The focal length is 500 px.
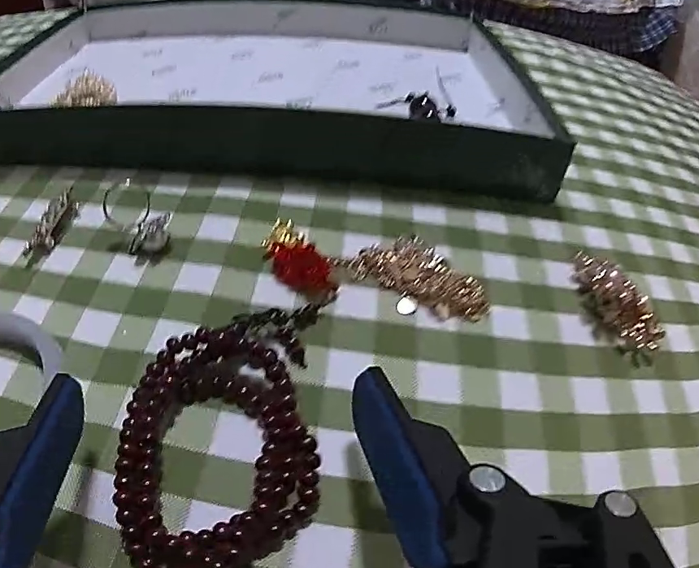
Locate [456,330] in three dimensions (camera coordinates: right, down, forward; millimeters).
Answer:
(37, 16, 170)

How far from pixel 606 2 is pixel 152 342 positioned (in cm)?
125.8

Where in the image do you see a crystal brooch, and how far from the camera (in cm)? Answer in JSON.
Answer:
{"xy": [52, 229], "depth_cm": 17.8}

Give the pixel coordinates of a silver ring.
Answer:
[141, 229]

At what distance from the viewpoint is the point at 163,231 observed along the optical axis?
18.0 centimetres

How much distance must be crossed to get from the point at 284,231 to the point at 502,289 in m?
0.087

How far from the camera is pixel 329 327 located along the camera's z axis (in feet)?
0.540

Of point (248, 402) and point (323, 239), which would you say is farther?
point (323, 239)

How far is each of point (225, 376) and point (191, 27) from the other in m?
0.325

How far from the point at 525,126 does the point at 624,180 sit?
71 millimetres

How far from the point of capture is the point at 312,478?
0.121 meters

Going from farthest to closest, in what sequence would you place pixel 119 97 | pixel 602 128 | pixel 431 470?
1. pixel 602 128
2. pixel 119 97
3. pixel 431 470

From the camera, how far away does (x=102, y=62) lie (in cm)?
31.4

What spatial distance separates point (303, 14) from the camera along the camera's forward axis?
0.349 m

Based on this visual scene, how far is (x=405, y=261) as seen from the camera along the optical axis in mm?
186

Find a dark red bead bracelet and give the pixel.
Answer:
(223, 465)

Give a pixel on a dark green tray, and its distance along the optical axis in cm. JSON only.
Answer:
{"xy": [255, 144], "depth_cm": 20.7}

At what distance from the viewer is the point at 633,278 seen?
20.1cm

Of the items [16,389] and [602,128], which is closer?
[16,389]

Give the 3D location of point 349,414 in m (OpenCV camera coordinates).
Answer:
(0.001, 0.038, 0.143)

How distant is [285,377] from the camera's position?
0.141m
